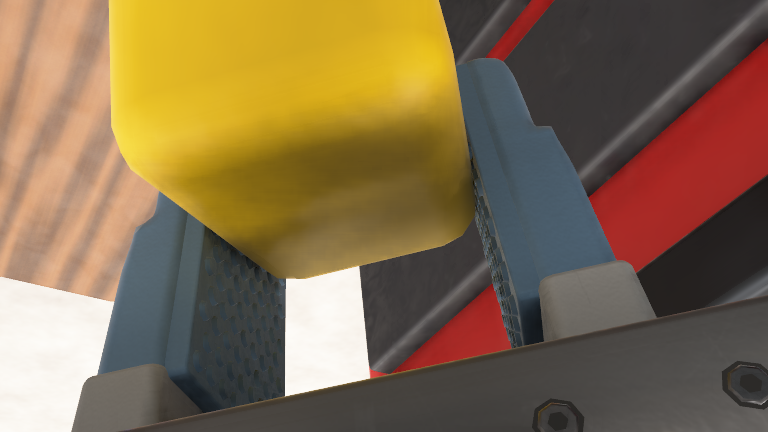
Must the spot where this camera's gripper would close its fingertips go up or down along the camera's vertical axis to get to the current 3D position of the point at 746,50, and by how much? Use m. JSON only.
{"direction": "up", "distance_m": 0.116}

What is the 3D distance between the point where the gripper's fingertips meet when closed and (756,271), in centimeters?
31.7

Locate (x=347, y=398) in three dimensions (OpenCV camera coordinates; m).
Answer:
(-0.004, 0.019, 0.068)

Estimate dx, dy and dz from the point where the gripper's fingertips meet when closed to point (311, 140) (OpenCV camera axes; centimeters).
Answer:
(-0.3, 0.1, -5.7)

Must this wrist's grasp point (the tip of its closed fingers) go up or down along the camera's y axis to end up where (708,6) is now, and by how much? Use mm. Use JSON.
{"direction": "up", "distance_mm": 153}

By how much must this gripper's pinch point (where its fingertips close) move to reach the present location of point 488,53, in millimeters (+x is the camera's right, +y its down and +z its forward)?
(139, -198, 688)

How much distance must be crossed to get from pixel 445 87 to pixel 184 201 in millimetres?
37

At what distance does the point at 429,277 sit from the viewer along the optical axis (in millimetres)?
724

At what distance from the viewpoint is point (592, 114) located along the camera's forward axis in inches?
22.57

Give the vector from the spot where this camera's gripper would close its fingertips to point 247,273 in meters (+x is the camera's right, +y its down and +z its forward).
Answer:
(-0.019, 0.020, -0.017)

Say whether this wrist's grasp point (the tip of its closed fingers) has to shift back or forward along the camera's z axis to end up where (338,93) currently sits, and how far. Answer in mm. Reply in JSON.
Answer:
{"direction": "back", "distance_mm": 60}

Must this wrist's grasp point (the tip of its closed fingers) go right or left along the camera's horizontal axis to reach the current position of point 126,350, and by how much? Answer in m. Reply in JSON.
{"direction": "left", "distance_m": 0.030}

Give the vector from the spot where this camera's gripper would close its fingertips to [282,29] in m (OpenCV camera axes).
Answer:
(-0.006, -0.011, -0.058)

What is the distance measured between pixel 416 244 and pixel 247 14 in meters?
0.052

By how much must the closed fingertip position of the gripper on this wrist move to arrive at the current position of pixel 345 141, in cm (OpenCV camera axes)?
(0.1, 0.1, -5.6)

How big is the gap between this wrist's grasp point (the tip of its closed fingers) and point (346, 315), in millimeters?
2353

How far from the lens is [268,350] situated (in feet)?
0.381

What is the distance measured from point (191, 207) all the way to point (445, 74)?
1.49 inches

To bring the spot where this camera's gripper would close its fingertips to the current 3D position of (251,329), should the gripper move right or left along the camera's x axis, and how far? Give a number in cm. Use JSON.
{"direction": "left", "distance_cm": 1.7}

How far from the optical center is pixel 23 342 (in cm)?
236.1
